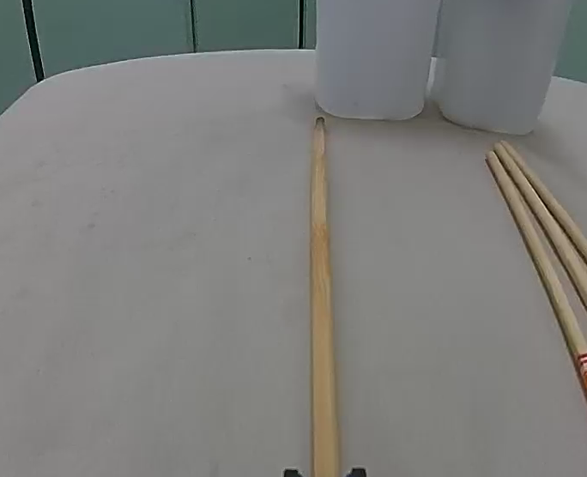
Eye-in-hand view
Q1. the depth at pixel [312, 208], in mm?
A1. approx. 222 millimeters

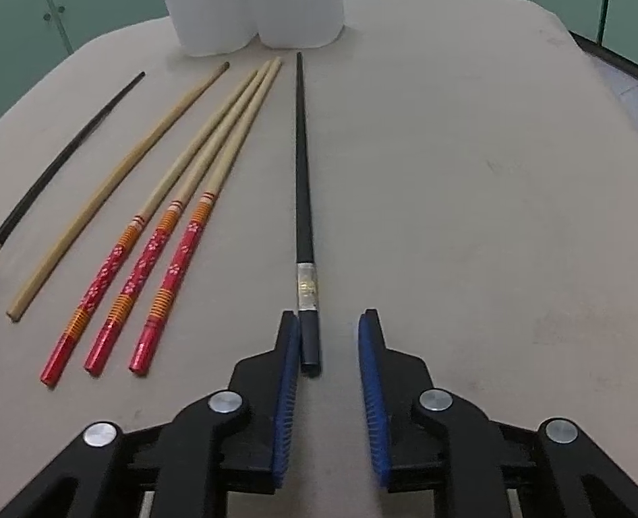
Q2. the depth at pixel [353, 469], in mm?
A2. approx. 106 millimeters

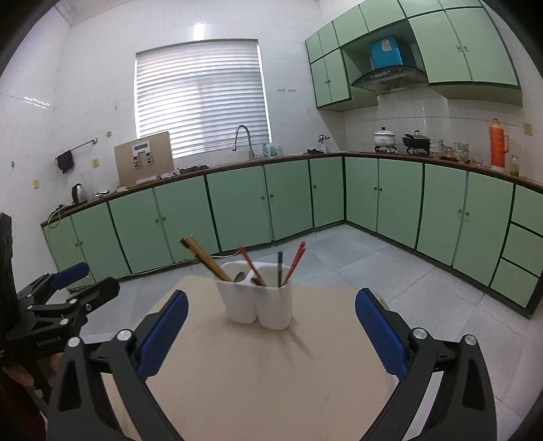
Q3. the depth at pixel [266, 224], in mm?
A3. approx. 1860 millimeters

